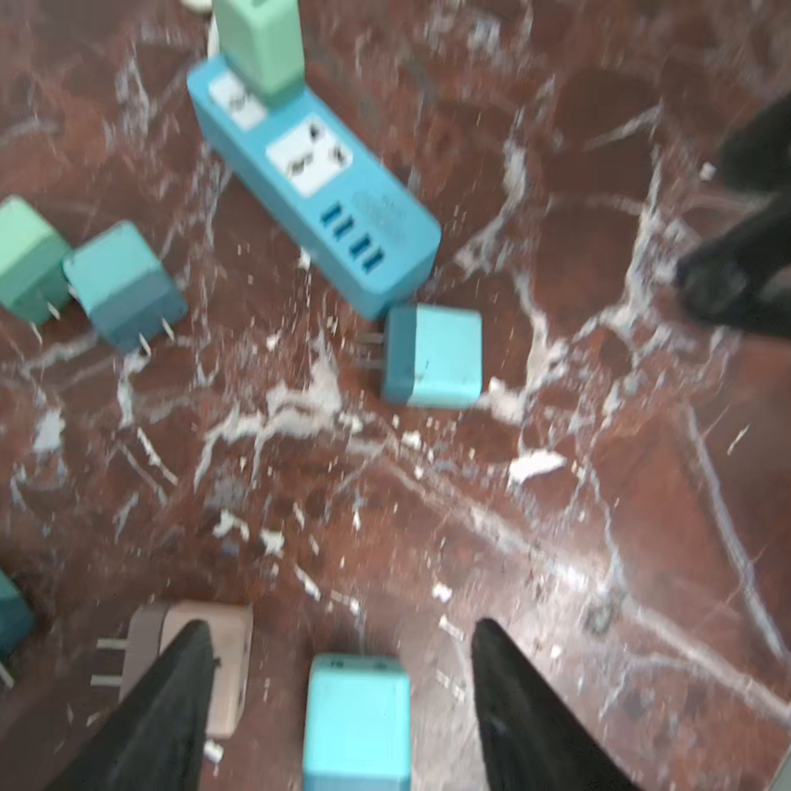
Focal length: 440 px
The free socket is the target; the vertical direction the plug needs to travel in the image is up.
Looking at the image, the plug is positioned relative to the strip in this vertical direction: down.
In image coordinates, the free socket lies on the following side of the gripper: left.
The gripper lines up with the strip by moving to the right.
